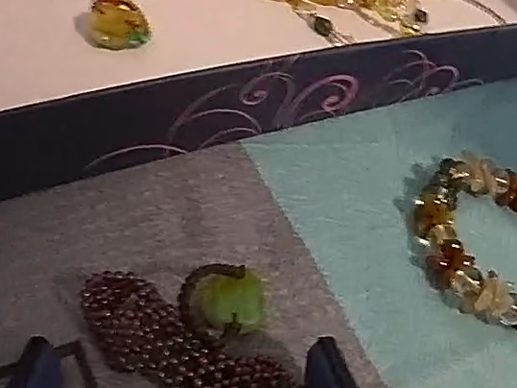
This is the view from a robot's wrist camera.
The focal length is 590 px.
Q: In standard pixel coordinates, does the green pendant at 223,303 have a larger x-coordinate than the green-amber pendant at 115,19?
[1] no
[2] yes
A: 2
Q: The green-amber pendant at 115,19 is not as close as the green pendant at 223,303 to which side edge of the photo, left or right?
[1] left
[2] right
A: 2
